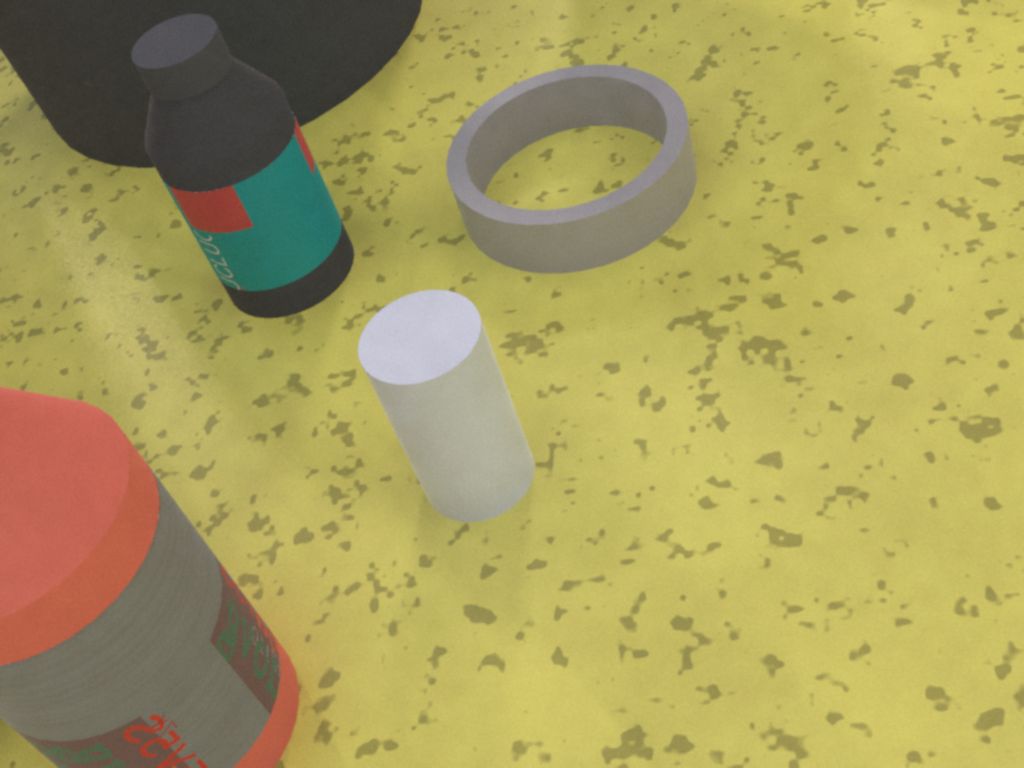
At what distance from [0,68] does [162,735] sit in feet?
1.521

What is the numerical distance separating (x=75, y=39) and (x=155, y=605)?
30.5cm

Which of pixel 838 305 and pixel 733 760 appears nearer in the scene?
pixel 733 760

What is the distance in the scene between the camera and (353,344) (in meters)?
0.466

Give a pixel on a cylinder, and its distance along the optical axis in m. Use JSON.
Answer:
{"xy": [448, 404], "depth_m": 0.359}

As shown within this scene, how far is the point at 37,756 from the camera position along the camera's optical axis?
1.253 feet

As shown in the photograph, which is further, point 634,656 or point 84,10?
point 84,10

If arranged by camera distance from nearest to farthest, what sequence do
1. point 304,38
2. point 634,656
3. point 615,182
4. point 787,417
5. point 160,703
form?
point 160,703 < point 634,656 < point 787,417 < point 615,182 < point 304,38

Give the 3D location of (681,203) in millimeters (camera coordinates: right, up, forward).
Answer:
(61, 65, 466)

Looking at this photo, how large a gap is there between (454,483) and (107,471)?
0.121 m

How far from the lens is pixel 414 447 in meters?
0.377

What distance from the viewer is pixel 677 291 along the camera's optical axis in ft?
1.456

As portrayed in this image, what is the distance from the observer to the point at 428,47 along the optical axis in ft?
1.912

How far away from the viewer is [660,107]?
47.8 cm

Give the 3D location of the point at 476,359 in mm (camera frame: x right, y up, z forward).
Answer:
(-10, 7, 358)

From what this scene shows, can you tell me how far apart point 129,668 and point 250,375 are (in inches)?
7.06

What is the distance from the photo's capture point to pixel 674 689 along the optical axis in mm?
346

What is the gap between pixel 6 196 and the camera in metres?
0.587
